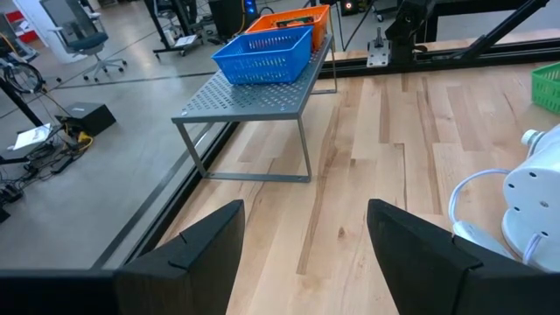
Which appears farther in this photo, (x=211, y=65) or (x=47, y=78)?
(x=47, y=78)

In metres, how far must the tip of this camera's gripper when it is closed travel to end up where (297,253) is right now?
0.284

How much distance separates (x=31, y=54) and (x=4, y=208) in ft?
11.138

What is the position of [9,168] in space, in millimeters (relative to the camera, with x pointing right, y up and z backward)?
(-2556, -79, -2622)

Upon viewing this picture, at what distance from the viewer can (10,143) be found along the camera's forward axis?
2.860 m

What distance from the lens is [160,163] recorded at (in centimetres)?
218.8

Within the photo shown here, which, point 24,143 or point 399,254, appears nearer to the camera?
point 399,254

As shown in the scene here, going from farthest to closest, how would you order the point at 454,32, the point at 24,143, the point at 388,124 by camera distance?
the point at 24,143 > the point at 454,32 > the point at 388,124

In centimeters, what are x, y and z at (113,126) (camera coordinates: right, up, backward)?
(-173.2, 34.4, -287.9)

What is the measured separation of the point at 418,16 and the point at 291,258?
0.562 metres

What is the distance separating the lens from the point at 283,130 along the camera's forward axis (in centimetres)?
60.2

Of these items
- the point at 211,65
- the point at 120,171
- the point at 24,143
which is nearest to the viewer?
the point at 120,171

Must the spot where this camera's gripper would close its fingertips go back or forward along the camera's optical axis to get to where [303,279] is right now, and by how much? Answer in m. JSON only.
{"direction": "forward", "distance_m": 0.235}

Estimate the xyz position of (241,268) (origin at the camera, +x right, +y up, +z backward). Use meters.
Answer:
(-0.054, -0.143, -0.374)

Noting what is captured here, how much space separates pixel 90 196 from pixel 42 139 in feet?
3.755

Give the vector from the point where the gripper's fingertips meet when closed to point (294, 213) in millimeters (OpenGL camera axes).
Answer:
(8, -62, -317)

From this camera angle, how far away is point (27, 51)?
4.351 meters

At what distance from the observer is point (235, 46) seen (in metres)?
0.515

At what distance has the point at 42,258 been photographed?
1.683 metres

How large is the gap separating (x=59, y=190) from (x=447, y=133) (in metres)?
2.678

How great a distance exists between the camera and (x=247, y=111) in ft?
1.366

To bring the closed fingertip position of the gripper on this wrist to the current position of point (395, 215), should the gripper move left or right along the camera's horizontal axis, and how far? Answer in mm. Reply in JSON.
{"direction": "right", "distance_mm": 26}

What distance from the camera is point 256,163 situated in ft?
1.765

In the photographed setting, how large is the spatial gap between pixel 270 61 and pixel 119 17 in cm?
680.7

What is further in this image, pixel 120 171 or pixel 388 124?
pixel 120 171

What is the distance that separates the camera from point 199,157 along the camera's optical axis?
0.570 metres

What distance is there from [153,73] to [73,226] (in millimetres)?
2590
